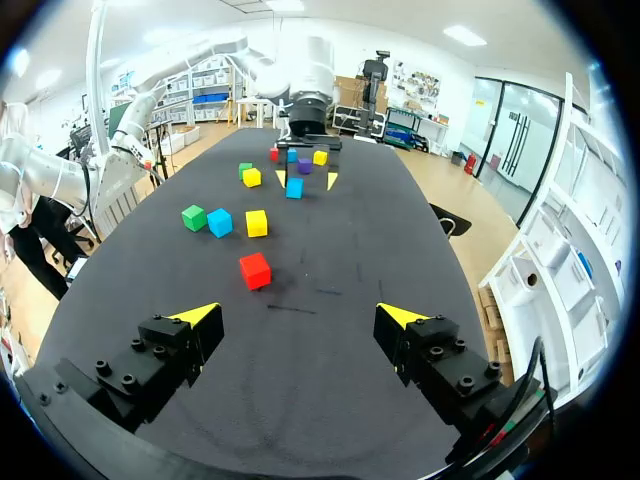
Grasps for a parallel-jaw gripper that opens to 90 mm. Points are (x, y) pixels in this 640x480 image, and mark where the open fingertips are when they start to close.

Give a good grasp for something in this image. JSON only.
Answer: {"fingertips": [[241, 229], [272, 227]]}

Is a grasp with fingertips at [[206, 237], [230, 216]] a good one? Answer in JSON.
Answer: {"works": true}

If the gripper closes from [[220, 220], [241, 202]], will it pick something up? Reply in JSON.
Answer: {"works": false, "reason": "finger_hits_object"}

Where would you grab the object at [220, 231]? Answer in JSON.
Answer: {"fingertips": [[204, 235], [237, 222]]}

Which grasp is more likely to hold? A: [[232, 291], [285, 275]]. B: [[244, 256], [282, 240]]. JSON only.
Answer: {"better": "A", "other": "misses"}

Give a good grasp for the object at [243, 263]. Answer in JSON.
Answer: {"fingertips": [[236, 282], [273, 269]]}

